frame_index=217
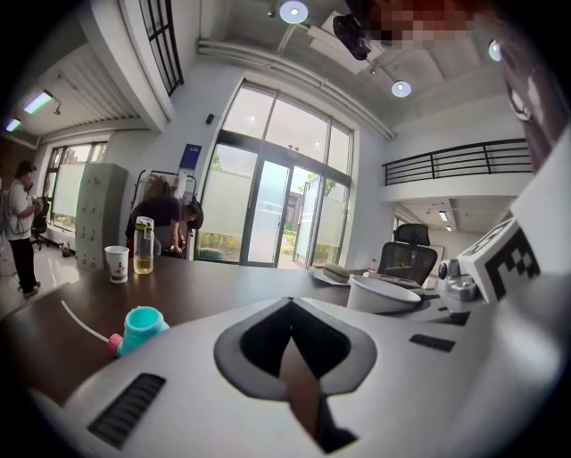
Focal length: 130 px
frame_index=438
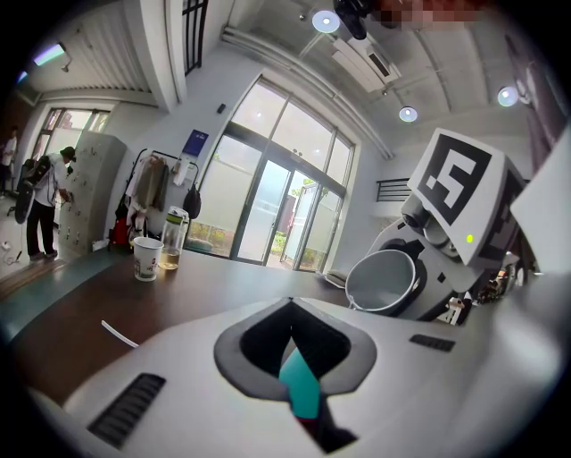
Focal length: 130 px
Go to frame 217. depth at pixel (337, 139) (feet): 11
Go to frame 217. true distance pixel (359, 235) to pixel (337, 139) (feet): 9
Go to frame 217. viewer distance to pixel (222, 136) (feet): 7
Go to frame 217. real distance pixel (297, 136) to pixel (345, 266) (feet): 11
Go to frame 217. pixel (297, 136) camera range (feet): 9
